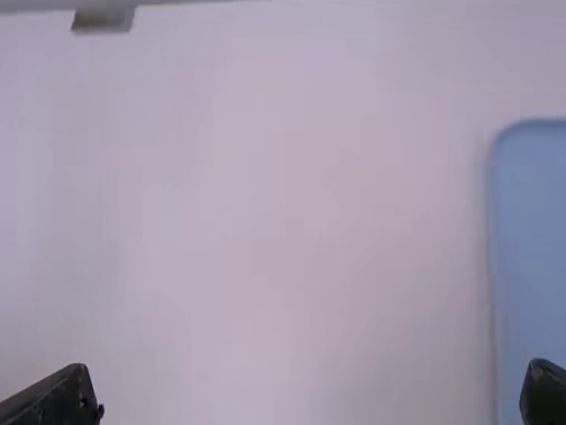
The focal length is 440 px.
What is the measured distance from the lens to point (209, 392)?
309 mm

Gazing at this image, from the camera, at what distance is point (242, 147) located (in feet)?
1.215

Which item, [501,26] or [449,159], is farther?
[501,26]

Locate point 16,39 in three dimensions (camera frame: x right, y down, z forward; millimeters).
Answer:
(-270, -175, 462)

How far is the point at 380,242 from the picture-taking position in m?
0.322

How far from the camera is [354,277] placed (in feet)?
1.039

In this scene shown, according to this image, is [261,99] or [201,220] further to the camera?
[261,99]

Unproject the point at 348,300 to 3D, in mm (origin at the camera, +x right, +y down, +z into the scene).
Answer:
(47, 63, 312)

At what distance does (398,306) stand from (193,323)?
0.150 metres

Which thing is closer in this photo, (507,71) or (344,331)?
(344,331)

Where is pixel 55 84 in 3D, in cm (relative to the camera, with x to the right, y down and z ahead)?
(-21.6, -12.1, 43.2)

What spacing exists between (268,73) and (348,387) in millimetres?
265

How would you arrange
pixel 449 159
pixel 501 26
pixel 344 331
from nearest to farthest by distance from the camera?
1. pixel 344 331
2. pixel 449 159
3. pixel 501 26

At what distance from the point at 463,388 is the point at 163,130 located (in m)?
0.310

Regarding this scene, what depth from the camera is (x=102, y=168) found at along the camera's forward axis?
389 mm

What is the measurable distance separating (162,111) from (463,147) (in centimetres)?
25.7

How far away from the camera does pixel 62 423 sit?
8.4 centimetres

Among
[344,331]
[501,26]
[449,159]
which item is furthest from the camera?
[501,26]

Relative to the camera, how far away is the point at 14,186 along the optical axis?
1.313 feet

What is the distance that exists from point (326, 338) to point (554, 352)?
150mm

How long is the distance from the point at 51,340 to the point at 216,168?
0.607ft

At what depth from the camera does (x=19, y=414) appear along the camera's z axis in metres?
0.073

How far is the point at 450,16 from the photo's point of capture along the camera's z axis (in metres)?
0.377
